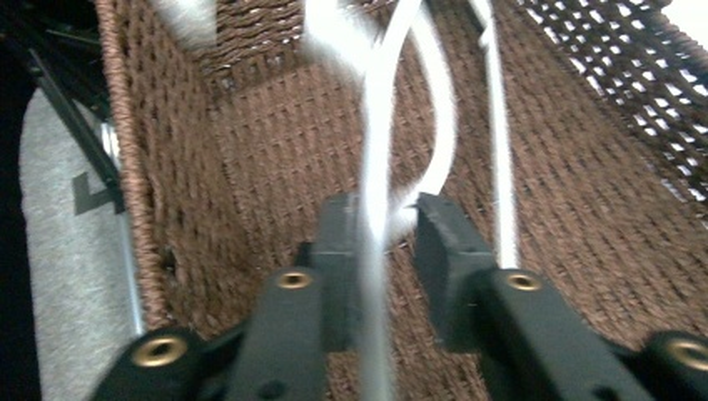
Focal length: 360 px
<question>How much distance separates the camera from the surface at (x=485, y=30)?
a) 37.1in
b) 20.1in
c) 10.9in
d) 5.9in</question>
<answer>c</answer>
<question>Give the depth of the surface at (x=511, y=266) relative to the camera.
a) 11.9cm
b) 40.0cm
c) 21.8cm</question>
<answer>c</answer>
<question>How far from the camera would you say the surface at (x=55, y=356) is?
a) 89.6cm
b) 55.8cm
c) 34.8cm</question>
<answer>a</answer>
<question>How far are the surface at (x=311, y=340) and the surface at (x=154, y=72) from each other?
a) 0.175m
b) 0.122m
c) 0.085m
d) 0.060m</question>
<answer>a</answer>
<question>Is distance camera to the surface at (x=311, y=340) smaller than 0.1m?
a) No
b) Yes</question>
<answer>b</answer>
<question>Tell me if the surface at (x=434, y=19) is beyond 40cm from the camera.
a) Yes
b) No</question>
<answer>b</answer>
